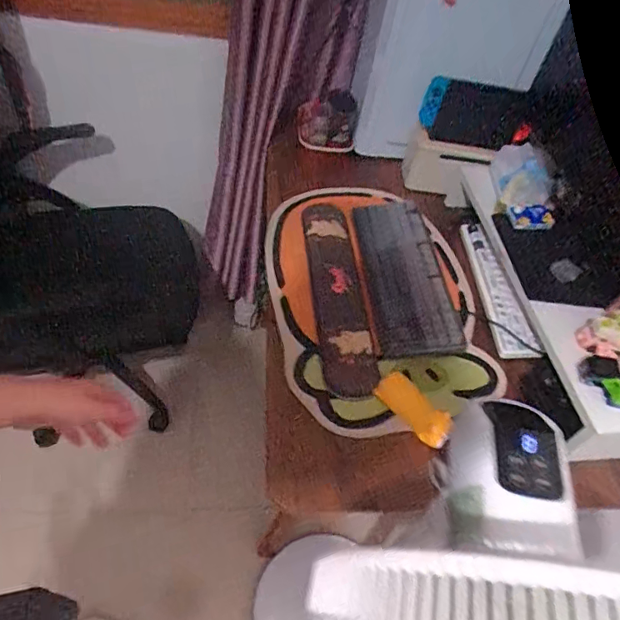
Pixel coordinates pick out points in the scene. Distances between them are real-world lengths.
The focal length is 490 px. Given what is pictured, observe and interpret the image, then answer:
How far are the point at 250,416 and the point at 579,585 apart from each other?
45.14 inches

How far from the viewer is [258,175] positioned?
113.1cm

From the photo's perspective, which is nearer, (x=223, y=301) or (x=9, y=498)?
(x=9, y=498)

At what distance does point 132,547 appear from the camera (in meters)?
1.34

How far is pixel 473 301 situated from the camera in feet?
2.91

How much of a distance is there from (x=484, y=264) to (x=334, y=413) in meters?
0.43

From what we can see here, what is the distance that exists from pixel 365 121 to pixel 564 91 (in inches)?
15.53

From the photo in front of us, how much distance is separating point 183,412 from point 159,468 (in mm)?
173

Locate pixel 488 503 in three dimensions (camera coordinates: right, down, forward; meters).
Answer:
(0.151, 0.163, 0.414)

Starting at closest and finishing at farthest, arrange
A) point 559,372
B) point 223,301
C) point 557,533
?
point 557,533 → point 559,372 → point 223,301

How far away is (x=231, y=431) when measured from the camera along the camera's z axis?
137.9 cm

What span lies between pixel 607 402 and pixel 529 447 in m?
0.35

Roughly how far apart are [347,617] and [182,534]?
1.16m

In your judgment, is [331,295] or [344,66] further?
[344,66]

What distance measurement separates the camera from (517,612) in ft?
0.91

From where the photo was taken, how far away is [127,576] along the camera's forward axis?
52.02 inches

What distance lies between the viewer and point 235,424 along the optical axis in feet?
4.52

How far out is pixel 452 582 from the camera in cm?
30.0

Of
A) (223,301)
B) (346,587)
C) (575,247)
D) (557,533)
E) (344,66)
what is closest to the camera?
(346,587)

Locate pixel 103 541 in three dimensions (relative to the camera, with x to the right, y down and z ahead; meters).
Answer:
(-0.558, 0.625, 1.326)

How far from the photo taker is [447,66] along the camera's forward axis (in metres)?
1.09

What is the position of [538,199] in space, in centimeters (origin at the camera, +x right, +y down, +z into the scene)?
(41.8, -20.2, 89.7)
